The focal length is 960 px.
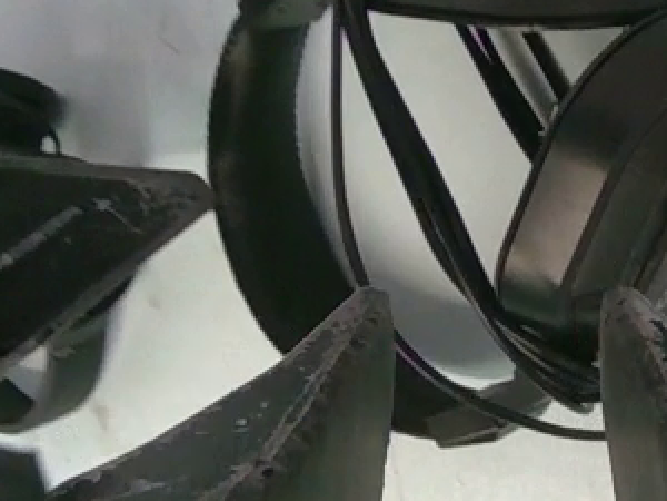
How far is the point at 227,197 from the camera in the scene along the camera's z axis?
0.33 meters

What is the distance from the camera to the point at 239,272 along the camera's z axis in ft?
1.10

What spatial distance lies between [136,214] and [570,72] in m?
0.14

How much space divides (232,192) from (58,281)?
2.65 inches

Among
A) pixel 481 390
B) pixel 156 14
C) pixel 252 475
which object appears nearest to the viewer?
pixel 252 475

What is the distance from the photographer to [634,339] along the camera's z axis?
11.2cm

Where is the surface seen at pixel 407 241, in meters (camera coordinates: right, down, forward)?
(0.026, -0.003, 0.329)

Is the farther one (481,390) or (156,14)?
(156,14)

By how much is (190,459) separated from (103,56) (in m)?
0.36

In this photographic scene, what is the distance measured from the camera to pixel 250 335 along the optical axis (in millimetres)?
389

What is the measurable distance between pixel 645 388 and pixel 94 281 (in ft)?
0.71

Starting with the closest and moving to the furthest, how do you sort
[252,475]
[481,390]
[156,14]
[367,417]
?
[252,475]
[367,417]
[481,390]
[156,14]

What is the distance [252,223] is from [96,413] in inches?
6.90

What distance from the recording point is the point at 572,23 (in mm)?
210

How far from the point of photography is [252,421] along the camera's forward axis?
0.10 meters

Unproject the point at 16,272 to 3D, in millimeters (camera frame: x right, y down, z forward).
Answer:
(-85, 6, 283)

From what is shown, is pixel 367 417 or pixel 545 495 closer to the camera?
pixel 367 417

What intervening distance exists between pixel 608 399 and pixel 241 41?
0.21 m

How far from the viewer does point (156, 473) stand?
0.275 feet

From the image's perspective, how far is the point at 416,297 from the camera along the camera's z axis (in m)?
0.33

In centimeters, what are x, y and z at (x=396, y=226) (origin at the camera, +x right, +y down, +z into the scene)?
(2.3, -0.9, 33.1)

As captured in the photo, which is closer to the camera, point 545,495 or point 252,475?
point 252,475

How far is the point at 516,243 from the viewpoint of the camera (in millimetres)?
216
